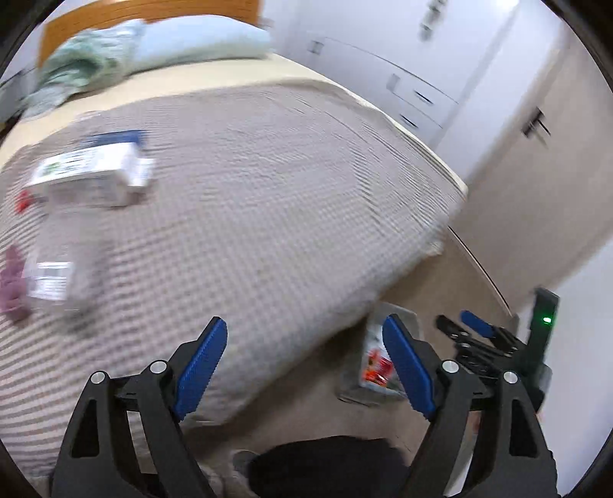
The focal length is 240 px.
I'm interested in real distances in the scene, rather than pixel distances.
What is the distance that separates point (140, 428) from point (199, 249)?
22.3 cm

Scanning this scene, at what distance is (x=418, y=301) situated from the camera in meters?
0.964

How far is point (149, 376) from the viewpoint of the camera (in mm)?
63

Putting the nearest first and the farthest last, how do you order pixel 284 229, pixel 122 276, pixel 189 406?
pixel 189 406 < pixel 122 276 < pixel 284 229

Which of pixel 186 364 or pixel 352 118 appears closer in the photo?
pixel 186 364

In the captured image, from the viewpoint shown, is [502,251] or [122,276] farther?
[502,251]

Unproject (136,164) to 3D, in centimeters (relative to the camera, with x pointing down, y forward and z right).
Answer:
(-13.2, 25.2, -23.6)

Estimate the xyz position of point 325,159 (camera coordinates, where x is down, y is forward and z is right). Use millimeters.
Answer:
(-214, 483, 48)

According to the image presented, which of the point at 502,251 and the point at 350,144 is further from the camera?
the point at 502,251

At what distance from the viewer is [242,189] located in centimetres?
35.2

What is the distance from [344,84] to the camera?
1.427m

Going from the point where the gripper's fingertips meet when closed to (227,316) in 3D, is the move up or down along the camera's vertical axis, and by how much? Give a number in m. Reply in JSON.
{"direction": "down", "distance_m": 0.027}

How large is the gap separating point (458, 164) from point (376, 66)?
2.846 ft

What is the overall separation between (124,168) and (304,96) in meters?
0.727

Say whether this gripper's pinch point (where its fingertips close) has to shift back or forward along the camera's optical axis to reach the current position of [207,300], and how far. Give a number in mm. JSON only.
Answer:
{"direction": "forward", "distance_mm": 108}

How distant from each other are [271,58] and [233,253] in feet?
4.866

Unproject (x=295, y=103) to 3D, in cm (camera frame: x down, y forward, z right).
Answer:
(-50.1, 64.9, -2.8)

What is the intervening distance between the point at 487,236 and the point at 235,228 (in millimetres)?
1526

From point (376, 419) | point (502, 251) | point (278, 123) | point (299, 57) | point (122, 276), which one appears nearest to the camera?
point (122, 276)

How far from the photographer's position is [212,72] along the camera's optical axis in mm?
700

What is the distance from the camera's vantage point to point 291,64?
1.061 m

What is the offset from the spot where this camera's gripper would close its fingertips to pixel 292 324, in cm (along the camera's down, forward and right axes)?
(3.9, 12.9, -1.3)

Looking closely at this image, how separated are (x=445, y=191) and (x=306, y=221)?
1.797ft

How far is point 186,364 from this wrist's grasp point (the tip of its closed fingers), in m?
0.072

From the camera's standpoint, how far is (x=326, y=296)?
293mm

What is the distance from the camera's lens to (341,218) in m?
0.384

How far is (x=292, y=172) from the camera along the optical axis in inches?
16.38
